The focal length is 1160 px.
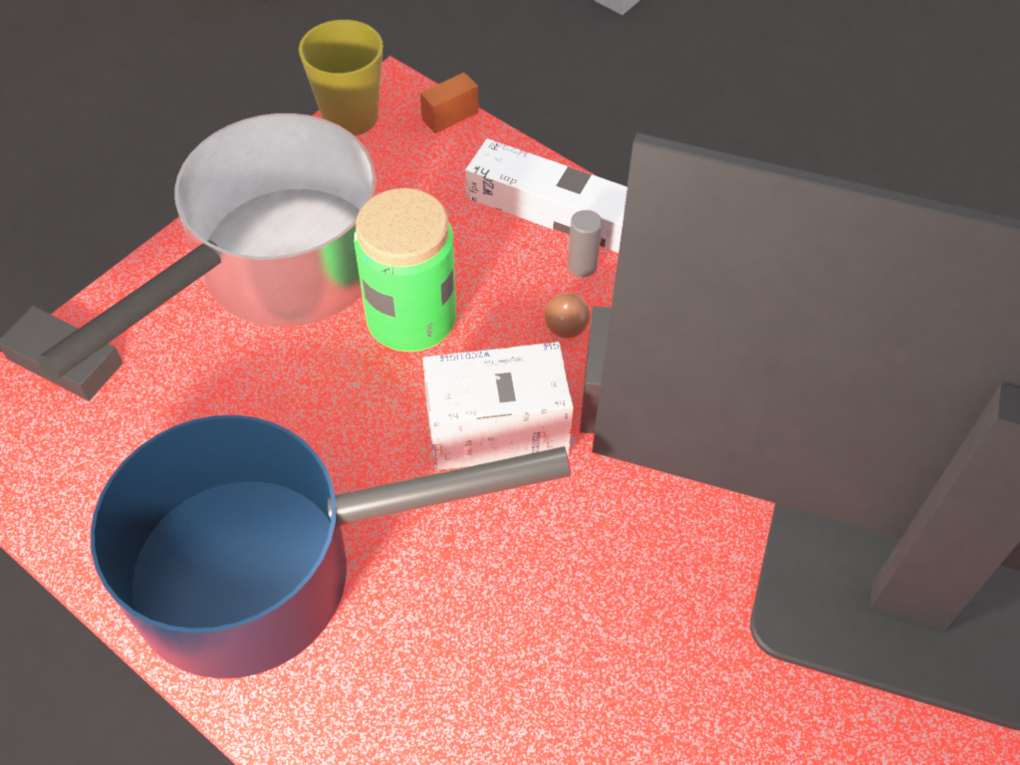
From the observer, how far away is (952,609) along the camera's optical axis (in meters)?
0.827

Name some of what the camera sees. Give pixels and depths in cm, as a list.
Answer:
- cup [340,55]: 114.5 cm
- box [543,190]: 106.5 cm

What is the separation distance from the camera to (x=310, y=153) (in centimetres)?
107.1

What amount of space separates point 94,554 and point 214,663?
0.113 metres

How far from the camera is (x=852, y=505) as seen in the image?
0.808 m

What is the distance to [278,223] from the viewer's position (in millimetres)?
1085

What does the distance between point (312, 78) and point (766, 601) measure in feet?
2.068

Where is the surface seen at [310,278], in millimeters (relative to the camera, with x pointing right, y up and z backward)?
(-168, 87, -975)

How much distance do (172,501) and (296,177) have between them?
34.8 cm

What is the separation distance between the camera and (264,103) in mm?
2301

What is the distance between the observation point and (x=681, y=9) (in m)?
2.475

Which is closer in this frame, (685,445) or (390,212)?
(685,445)

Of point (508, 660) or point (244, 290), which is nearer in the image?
point (508, 660)

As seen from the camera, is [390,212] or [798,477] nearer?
[798,477]

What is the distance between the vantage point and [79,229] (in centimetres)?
211.1

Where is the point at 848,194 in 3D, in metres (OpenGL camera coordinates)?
(0.170, 0.094, -0.583)

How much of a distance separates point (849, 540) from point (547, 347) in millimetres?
279

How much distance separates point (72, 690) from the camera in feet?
5.358
